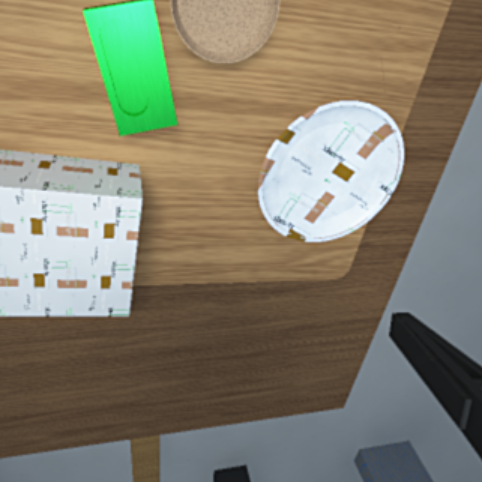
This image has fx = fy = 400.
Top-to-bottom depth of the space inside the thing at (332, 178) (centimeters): 0.8
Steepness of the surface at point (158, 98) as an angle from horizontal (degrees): 0
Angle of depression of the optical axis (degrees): 52
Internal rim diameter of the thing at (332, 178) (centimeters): 14.7
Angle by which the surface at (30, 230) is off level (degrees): 0
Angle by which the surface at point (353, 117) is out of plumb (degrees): 73
